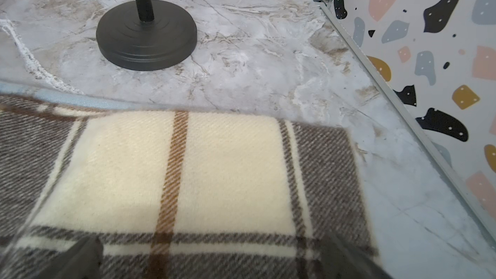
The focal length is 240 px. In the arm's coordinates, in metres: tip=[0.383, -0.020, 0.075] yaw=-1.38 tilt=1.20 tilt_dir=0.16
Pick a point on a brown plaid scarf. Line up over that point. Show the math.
Brown plaid scarf: pixel (208, 197)
Where the gripper would land: (212, 257)
Offset right in the image: about -0.002 m
Offset up in the image: about 0.025 m
Image right, in the arm's axes = (cos(yaw), sin(yaw)) = (cos(-1.38), sin(-1.38)) = (0.190, -0.982)
Image up, in the arm's axes = (-sin(yaw), cos(yaw)) = (0.982, 0.190)
Move = offset right * image right + offset up * image up = -0.002 * (0.190, -0.982) + 0.025 * (0.982, 0.190) = (0.024, 0.007) m
Target = tip + move = (0.383, -0.020) + (0.024, 0.007) = (0.407, -0.013) m
Length of the move = sqrt(0.024^2 + 0.007^2) = 0.025 m
Lined up already (within 0.02 m)? 0.025 >= 0.02, so no
